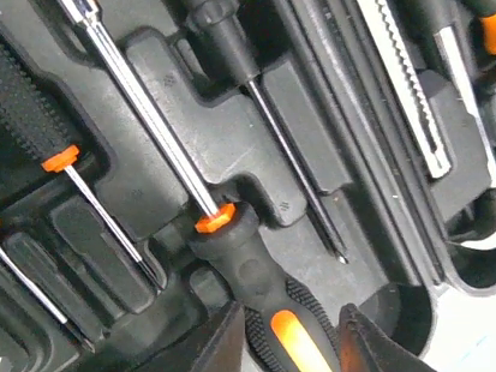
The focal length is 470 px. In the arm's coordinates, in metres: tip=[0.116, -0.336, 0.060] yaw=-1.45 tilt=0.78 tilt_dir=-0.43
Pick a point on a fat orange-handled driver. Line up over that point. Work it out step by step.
Fat orange-handled driver: at (291, 334)
Where the gripper would land: (266, 295)
Offset right in the picture ≈ 0.007 m
Offset up in the picture ≈ -0.015 m
Picture right, in the arm's axes = (cos(yaw), sin(yaw)) = (cos(-1.45), sin(-1.45)) = (0.121, -0.993)
Picture up, in the arm's axes = (-sin(yaw), cos(yaw)) = (0.993, 0.121)
Move = offset right × picture right + offset up × picture up = 0.007 × (0.121, -0.993) + (-0.015) × (0.993, 0.121) = (-0.014, -0.009) m
Goal = tip + move = (0.116, -0.336) + (-0.014, -0.009) = (0.102, -0.345) m
Length of the move = √((-0.014)² + (-0.009)²) = 0.017 m
Lined up before moving (within 0.02 m)? 0.017 < 0.02, so yes
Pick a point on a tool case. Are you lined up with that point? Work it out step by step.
Tool case: at (400, 220)
Where the gripper would land: (266, 295)
Offset right in the picture ≈ 0.057 m
Offset up in the picture ≈ 0.023 m
Picture right, in the arm's axes = (cos(yaw), sin(yaw)) = (cos(-1.45), sin(-1.45)) = (0.121, -0.993)
Picture up, in the arm's axes = (-sin(yaw), cos(yaw)) = (0.993, 0.121)
Move = offset right × picture right + offset up × picture up = 0.057 × (0.121, -0.993) + 0.023 × (0.993, 0.121) = (0.030, -0.054) m
Goal = tip + move = (0.116, -0.336) + (0.030, -0.054) = (0.146, -0.390) m
Length of the move = √(0.030² + (-0.054)²) = 0.062 m
Lined up (within 0.02 m)? 0.062 ≥ 0.02, so no
